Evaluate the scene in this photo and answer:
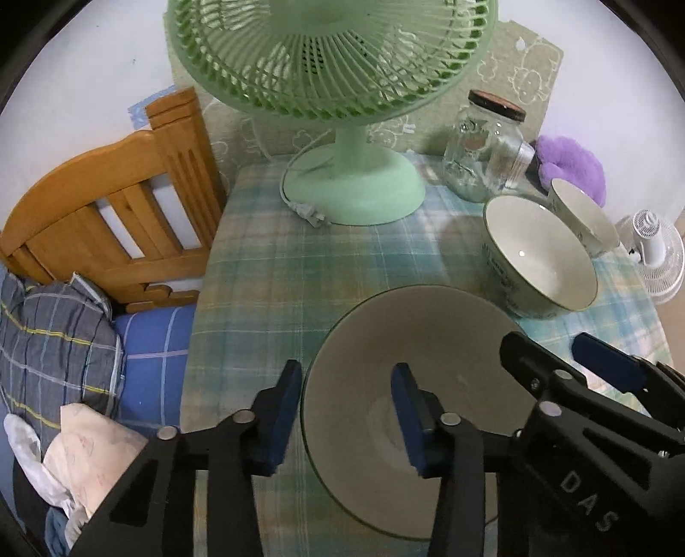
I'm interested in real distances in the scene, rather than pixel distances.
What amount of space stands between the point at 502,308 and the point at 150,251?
62.0cm

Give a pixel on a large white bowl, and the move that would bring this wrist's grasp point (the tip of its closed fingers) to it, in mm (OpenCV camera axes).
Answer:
(540,257), offset (197, -76, 78)

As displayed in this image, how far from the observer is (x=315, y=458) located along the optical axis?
0.091 metres

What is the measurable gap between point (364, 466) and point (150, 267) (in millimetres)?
613

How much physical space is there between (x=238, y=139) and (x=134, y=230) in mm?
289

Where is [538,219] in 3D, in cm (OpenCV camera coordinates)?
(18.9, -7.7, 19.7)

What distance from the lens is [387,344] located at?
0.138 m

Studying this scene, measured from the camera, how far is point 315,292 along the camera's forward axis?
21.7 centimetres

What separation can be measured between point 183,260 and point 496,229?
55.6cm

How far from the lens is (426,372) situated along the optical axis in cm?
14.4

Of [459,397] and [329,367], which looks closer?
[329,367]

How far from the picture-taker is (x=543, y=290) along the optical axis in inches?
8.02

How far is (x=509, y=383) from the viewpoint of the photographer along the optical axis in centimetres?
12.3

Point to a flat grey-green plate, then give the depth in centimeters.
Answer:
(364, 343), 13.1 centimeters

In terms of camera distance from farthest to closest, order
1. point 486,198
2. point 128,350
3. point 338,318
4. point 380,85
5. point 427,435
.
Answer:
point 128,350 > point 486,198 > point 338,318 > point 380,85 > point 427,435

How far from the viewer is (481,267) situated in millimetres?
239

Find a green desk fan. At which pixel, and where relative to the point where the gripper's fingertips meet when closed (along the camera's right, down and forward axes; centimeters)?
(351,189), offset (0.7, -15.3, 13.6)

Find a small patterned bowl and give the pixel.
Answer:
(582,214)

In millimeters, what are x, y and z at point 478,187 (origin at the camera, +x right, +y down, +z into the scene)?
(166, -139, 278)

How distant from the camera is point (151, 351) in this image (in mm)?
472

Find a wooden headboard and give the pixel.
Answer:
(120, 206)

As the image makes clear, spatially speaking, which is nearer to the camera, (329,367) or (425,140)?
(329,367)
